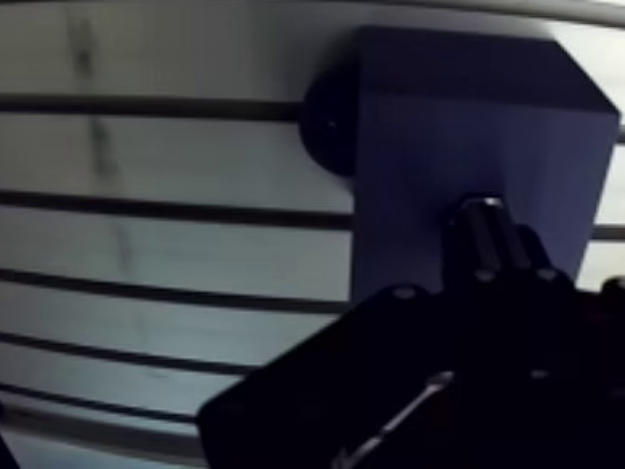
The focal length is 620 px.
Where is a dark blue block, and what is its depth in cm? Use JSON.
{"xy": [487, 119], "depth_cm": 16.6}
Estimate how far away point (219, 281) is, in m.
0.282
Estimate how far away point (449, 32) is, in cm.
22.1
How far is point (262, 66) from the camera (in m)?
0.231
